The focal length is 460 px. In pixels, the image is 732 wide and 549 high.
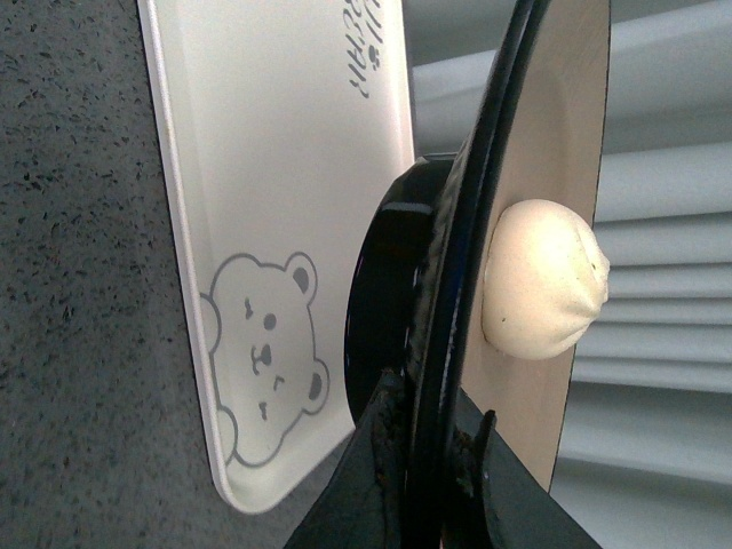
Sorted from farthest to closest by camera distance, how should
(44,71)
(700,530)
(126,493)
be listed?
(700,530) > (126,493) > (44,71)

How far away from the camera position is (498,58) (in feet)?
0.237

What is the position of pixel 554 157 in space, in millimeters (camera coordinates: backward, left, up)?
(-174, -72, 47)

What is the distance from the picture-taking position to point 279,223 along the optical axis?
0.256 meters

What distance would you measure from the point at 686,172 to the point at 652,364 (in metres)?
0.161

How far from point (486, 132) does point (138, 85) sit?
167 mm

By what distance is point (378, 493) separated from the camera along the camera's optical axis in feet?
0.205

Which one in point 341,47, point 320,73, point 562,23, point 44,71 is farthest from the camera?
point 341,47

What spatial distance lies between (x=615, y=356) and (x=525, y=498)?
393 mm

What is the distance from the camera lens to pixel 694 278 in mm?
359

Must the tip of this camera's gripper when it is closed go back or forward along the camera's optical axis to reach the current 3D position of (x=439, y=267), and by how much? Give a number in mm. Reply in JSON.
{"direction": "back", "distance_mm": 29}

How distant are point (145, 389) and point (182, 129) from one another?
0.364ft

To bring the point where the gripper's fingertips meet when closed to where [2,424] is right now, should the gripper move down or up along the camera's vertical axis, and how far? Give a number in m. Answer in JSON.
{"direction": "down", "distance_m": 0.021}

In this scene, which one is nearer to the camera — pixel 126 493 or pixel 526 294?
pixel 526 294

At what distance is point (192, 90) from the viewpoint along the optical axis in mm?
204

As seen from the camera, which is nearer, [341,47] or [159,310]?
[159,310]

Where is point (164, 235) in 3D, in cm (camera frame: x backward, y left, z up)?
(-19.0, 8.5, 1.9)

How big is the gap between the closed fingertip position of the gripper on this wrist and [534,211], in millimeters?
80

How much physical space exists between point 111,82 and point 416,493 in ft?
0.595

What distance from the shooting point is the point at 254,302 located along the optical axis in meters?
0.235

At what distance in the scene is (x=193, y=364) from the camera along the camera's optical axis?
20.0 cm

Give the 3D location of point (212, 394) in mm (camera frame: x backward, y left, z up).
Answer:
(-199, 68, -50)

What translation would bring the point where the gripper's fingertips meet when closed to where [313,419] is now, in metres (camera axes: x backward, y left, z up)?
(-0.176, 0.040, -0.062)

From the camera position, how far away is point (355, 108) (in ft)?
1.126

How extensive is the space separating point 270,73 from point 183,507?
22.3 centimetres

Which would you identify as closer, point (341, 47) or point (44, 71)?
point (44, 71)

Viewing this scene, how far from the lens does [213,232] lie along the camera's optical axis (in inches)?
8.35
